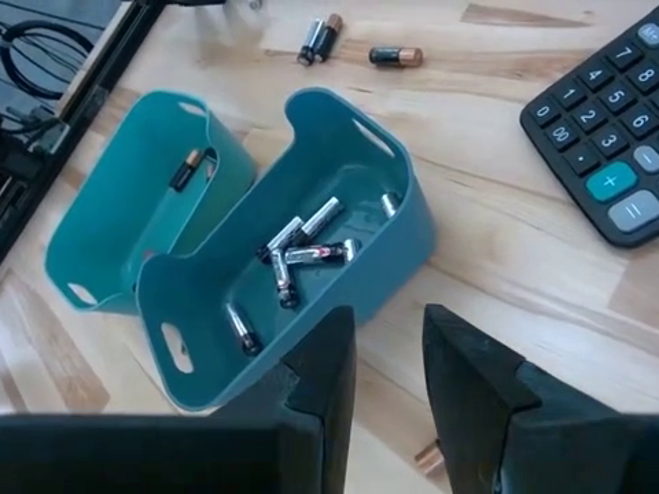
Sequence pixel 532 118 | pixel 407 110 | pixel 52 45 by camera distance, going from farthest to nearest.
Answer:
pixel 52 45 → pixel 407 110 → pixel 532 118

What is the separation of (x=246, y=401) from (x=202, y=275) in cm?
31.4

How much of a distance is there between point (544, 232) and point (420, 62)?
0.615 ft

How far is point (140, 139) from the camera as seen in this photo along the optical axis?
458mm

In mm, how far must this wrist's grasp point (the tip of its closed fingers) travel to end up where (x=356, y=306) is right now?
162

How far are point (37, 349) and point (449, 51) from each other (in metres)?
0.55

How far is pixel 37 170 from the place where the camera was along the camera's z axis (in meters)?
0.68

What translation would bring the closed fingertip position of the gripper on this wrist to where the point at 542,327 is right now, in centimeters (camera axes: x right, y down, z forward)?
(10.6, 2.5, 13.7)

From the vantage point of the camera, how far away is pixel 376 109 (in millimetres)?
380

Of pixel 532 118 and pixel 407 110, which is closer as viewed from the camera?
pixel 532 118

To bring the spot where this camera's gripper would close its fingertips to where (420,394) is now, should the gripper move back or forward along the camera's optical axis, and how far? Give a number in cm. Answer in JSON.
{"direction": "forward", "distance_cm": 16.0}

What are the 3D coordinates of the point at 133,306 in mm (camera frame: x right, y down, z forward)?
(-165, 50, 379)

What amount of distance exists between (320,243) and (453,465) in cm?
27.2

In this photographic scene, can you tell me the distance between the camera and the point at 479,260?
0.28 m

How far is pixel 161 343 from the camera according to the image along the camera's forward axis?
0.987 ft

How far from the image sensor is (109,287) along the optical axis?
1.495ft

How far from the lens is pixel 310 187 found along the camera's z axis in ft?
1.20

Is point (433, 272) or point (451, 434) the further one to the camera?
point (433, 272)

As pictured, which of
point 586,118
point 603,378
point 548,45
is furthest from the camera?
point 548,45

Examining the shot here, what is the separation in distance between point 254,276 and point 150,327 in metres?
0.10

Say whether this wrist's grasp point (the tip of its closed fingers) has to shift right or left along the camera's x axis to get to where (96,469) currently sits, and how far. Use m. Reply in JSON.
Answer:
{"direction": "left", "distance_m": 0.033}

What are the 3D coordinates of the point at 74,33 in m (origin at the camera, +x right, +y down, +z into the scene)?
(-0.742, -0.622, 1.317)

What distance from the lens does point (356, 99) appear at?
0.40 meters

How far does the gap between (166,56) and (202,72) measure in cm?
11.5

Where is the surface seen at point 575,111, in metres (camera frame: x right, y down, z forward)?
(0.147, -0.081, 0.262)

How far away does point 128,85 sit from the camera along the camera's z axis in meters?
0.68

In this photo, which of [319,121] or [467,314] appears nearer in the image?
[467,314]
